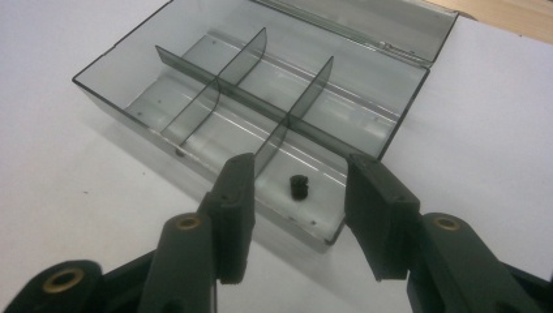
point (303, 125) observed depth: 180 mm
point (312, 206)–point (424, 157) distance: 85 mm
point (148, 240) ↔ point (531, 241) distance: 227 mm
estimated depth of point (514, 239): 165 mm
